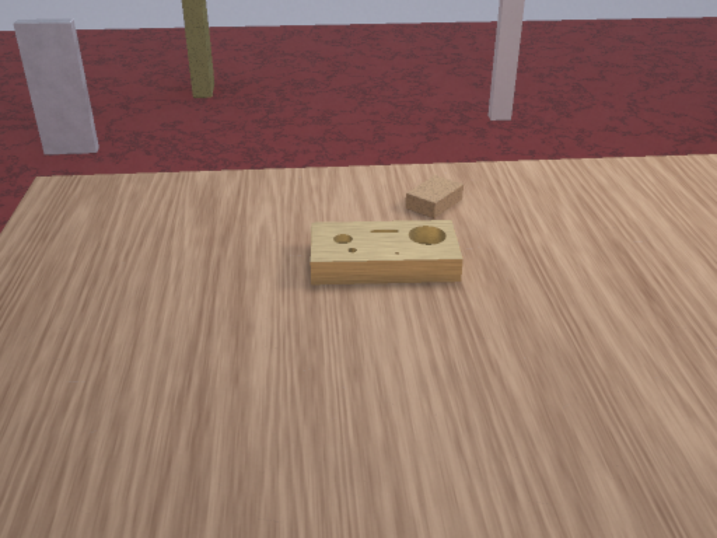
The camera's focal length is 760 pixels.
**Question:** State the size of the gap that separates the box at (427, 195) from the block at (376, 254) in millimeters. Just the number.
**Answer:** 54

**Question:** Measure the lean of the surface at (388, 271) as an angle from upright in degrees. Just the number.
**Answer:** 0

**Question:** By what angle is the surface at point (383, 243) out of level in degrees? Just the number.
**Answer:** 0

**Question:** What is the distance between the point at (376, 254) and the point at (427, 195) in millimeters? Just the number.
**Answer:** 160

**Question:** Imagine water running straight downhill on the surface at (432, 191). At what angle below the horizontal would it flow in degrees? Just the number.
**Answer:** 0

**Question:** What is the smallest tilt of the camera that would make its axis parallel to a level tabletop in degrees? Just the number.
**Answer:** 33

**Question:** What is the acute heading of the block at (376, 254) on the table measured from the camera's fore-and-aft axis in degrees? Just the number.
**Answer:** 88

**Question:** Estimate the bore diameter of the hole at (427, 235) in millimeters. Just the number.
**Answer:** 41

